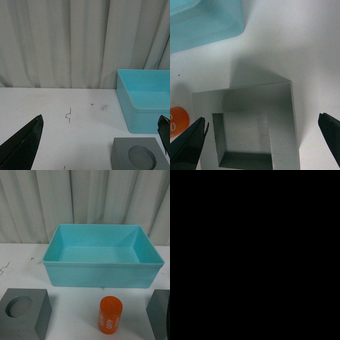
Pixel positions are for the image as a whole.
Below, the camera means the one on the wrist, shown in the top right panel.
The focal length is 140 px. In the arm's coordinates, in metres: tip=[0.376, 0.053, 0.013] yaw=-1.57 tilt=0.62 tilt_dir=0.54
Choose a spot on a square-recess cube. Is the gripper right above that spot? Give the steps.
Square-recess cube: pixel (276, 106)
Where the gripper would land: (260, 114)
Gap right in the picture ≈ 0.013 m
Gap up in the picture ≈ 0.007 m
Picture right, in the arm's axes = (cos(yaw), sin(yaw)) = (cos(-1.57), sin(-1.57)) = (0.001, -1.000)
Picture up, in the arm's axes = (-sin(yaw), cos(yaw)) = (1.000, 0.001)
Move = gap right * picture right + gap up * picture up = 0.013 * (0.001, -1.000) + 0.007 * (1.000, 0.001) = (0.007, -0.013) m
Goal = tip + move = (0.376, 0.053) + (0.007, -0.013) = (0.383, 0.040) m
Distance to move = sqrt(0.007^2 + (-0.013)^2) = 0.015 m
Lined up (within 0.02 m)? 0.015 < 0.02, so yes
